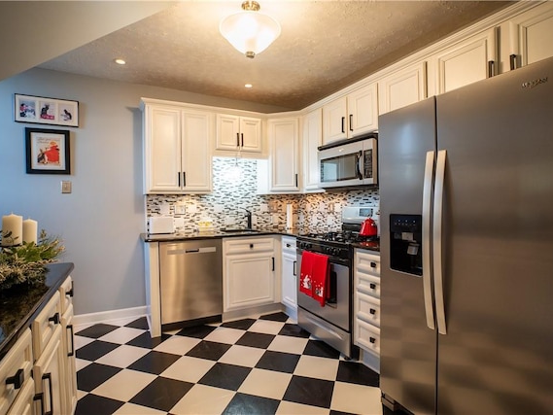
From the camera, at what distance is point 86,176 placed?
3.12 meters

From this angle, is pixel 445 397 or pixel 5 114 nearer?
pixel 445 397

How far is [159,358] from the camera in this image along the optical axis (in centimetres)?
243

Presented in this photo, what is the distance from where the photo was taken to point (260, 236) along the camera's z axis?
332 centimetres

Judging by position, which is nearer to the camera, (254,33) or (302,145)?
(254,33)

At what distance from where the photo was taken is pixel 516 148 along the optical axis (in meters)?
1.23

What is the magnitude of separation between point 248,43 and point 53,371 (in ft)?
6.38

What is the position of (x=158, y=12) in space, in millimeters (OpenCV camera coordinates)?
(-749, -1243, 1978)

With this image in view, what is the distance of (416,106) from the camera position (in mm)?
1632

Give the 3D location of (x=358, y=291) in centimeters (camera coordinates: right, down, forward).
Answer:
(61, 62, 231)

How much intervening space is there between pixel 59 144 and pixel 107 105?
0.60 meters

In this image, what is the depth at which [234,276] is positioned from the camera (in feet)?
10.6

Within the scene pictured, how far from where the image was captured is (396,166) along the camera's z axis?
1.74 m

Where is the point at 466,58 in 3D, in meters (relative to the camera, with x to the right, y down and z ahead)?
(1.19, -0.93, 1.94)

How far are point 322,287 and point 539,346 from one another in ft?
4.97

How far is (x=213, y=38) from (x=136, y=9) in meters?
0.74

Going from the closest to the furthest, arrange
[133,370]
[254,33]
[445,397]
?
[445,397] → [254,33] → [133,370]

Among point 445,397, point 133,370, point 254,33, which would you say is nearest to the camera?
point 445,397

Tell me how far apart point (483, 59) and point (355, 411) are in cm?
220

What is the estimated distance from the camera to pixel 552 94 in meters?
1.13

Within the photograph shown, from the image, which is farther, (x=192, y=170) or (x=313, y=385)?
(x=192, y=170)

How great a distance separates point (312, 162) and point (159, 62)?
175 centimetres

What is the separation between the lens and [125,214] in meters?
3.28
